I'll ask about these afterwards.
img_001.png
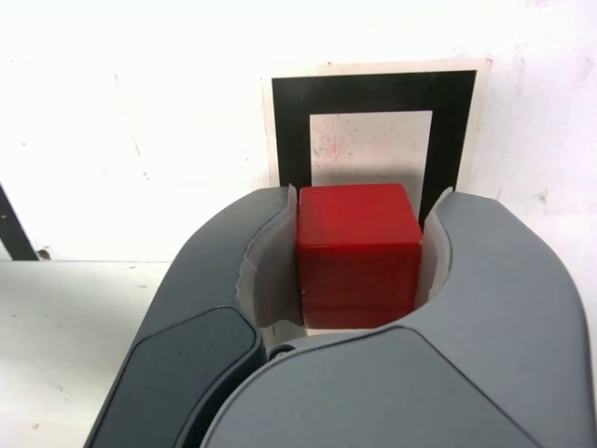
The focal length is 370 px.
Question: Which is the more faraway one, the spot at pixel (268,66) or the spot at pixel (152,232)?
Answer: Probably the spot at pixel (152,232).

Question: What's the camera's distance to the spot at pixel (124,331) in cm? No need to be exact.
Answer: It's 28 cm away.

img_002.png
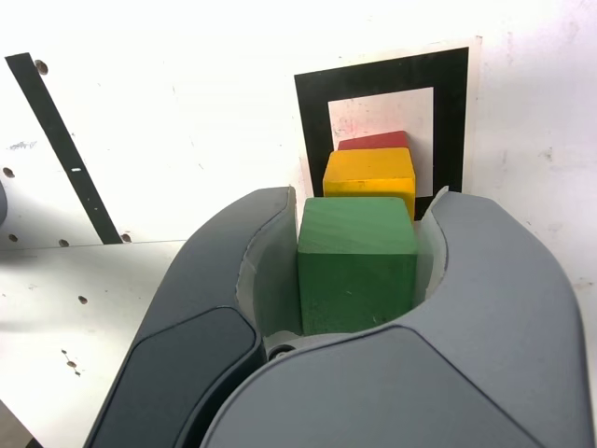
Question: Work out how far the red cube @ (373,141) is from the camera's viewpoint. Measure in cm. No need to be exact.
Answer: I'd say 22 cm.

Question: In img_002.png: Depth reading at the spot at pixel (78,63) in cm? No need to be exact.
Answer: It's roughly 24 cm from the lens.

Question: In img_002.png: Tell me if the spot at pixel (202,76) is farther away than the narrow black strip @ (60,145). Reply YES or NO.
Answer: NO

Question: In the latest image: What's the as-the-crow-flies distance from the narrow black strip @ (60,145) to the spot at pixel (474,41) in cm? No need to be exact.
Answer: Roughly 29 cm in a straight line.

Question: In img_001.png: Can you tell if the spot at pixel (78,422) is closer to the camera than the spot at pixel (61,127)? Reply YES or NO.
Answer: NO

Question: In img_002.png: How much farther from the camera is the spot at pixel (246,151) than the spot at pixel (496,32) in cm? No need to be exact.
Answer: Depth difference is 6 cm.

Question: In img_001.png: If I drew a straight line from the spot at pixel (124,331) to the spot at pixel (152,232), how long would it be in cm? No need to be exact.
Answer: My estimate is 10 cm.

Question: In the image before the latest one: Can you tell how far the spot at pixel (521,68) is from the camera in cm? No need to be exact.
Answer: Close to 17 cm.

